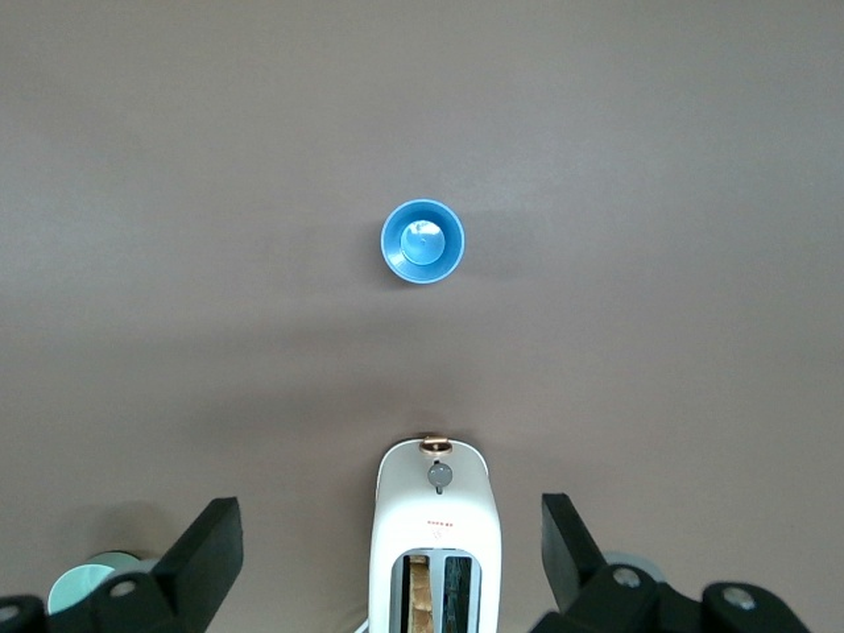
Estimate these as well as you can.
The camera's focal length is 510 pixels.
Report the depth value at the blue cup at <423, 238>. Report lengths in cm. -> 57.9 centimetres
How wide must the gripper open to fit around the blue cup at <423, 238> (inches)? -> 3.4 inches
